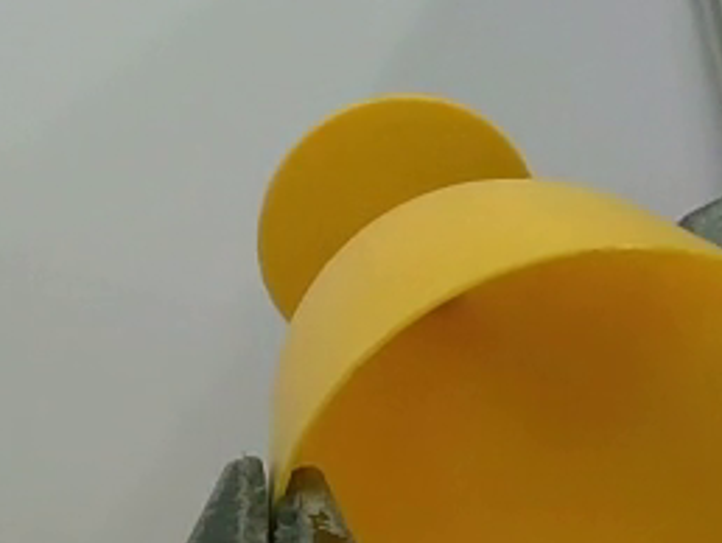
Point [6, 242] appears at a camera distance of 61 centimeters.
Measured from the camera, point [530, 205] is 16 centimeters away.
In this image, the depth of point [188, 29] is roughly 68 centimeters.
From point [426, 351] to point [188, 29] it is 52 centimeters.
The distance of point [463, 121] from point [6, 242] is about 40 centimeters.
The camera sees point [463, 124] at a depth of 28 centimeters.
